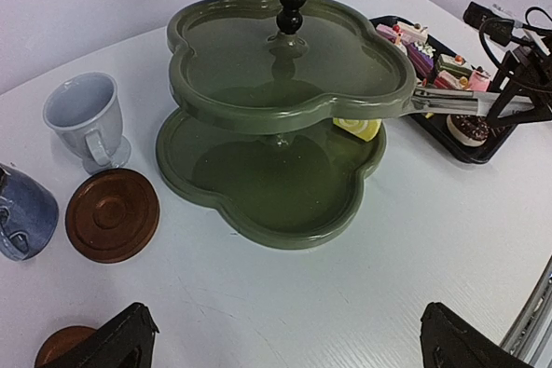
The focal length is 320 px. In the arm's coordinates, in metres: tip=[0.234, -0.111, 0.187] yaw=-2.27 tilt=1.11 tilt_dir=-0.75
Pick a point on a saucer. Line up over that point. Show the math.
Saucer: at (113, 214)
Going straight down, the gripper lands at: (266, 356)
Error right in the picture ≈ -0.168 m
Error up in the picture ≈ 0.124 m
Picture right, in the arm's axes = (cos(yaw), sin(yaw)) = (cos(-2.27), sin(-2.27)) = (-0.644, -0.765)
Picture up, in the arm's axes = (-sin(yaw), cos(yaw)) = (0.765, -0.644)
Move = error right × picture right + error up × picture up = -0.168 × (-0.644, -0.765) + 0.124 × (0.765, -0.644) = (0.203, 0.049) m
Goal = tip + move = (0.234, -0.111) + (0.203, 0.049) = (0.437, -0.062) m
Length of the move = √(0.203² + 0.049²) = 0.209 m
Lined up before the move (within 0.02 m)? 0.209 ≥ 0.02, so no
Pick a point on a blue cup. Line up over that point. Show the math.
Blue cup: at (23, 214)
Going straight down, the gripper lands at: (266, 356)
Error right in the picture ≈ -0.251 m
Error up in the picture ≈ 0.087 m
Picture right, in the arm's axes = (cos(yaw), sin(yaw)) = (cos(-2.27), sin(-2.27)) = (-0.644, -0.765)
Picture up, in the arm's axes = (-sin(yaw), cos(yaw)) = (0.765, -0.644)
Move = error right × picture right + error up × picture up = -0.251 × (-0.644, -0.765) + 0.087 × (0.765, -0.644) = (0.228, 0.136) m
Goal = tip + move = (0.234, -0.111) + (0.228, 0.136) = (0.462, 0.025) m
Length of the move = √(0.228² + 0.136²) = 0.265 m
Lined up before the move (within 0.02 m)? 0.265 ≥ 0.02, so no
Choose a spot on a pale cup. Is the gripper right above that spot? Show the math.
Pale cup: at (89, 122)
Going straight down, the gripper lands at: (266, 356)
Error right in the picture ≈ -0.180 m
Error up in the picture ≈ 0.170 m
Picture right, in the arm's axes = (cos(yaw), sin(yaw)) = (cos(-2.27), sin(-2.27)) = (-0.644, -0.765)
Picture up, in the arm's axes = (-sin(yaw), cos(yaw)) = (0.765, -0.644)
Move = error right × picture right + error up × picture up = -0.180 × (-0.644, -0.765) + 0.170 × (0.765, -0.644) = (0.246, 0.028) m
Goal = tip + move = (0.234, -0.111) + (0.246, 0.028) = (0.480, -0.083) m
Length of the move = √(0.246² + 0.028²) = 0.248 m
Lined up (within 0.02 m)? 0.248 ≥ 0.02, so no
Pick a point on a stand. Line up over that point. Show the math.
Stand: at (271, 224)
Going straight down, the gripper lands at: (266, 356)
Error right in the picture ≈ 0.000 m
Error up in the picture ≈ 0.128 m
Picture right, in the arm's axes = (cos(yaw), sin(yaw)) = (cos(-2.27), sin(-2.27)) = (-0.644, -0.765)
Picture up, in the arm's axes = (-sin(yaw), cos(yaw)) = (0.765, -0.644)
Move = error right × picture right + error up × picture up = 0.000 × (-0.644, -0.765) + 0.128 × (0.765, -0.644) = (0.098, -0.082) m
Goal = tip + move = (0.234, -0.111) + (0.098, -0.082) = (0.332, -0.193) m
Length of the move = √(0.098² + (-0.082)²) = 0.128 m
Lined up before the move (within 0.02 m)? 0.128 ≥ 0.02, so no
